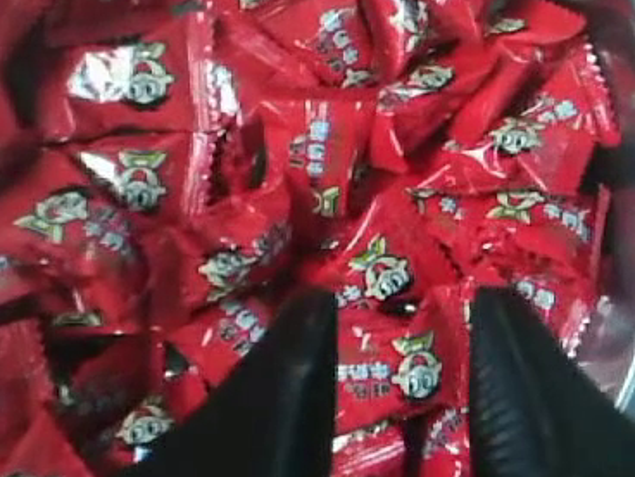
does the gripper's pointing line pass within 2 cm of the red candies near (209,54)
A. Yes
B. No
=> B. No
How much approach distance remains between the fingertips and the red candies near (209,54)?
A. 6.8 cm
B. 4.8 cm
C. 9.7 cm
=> C. 9.7 cm
